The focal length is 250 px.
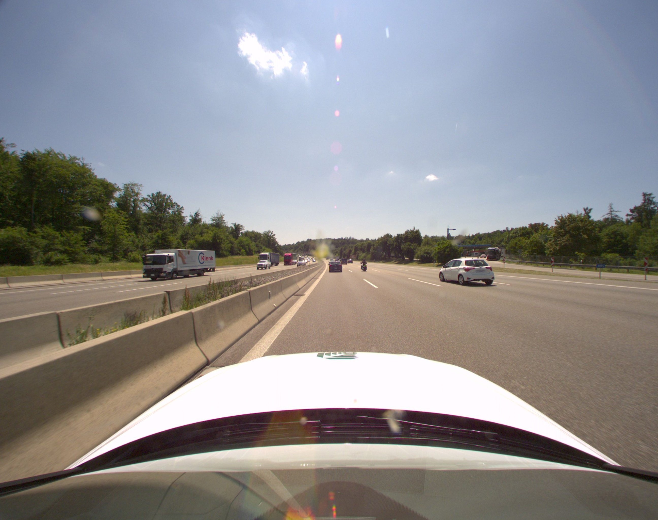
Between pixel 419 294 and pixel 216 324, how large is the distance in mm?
8246

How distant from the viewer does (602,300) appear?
8123mm

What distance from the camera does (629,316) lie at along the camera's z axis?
19.7 feet

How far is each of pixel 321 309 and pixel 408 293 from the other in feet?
15.3

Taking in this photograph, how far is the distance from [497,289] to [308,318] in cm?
964

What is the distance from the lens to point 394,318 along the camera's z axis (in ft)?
20.8

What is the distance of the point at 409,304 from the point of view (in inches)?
323

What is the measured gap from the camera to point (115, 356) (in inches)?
92.3

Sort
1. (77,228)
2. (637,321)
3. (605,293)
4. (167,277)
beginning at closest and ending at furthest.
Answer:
(637,321)
(605,293)
(167,277)
(77,228)

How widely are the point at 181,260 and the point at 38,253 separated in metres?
32.0

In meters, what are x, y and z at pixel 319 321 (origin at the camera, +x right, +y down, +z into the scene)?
(-0.35, 1.57, 6.28)

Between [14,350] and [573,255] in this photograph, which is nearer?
[14,350]

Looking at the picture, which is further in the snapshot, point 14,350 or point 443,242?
point 443,242

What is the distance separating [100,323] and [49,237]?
208 ft

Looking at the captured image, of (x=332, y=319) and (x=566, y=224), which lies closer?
(x=332, y=319)

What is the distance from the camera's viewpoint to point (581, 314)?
6.27m

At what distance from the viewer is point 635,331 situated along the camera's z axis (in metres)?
4.79

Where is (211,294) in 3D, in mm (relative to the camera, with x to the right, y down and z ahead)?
(-3684, 1073, 7438)

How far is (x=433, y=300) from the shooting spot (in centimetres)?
897

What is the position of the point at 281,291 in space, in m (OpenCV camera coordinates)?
(-2.01, 1.27, 9.46)

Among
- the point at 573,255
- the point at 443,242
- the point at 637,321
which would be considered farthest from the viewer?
the point at 443,242

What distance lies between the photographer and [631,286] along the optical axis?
37.1 ft

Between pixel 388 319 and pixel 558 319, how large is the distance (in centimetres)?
397
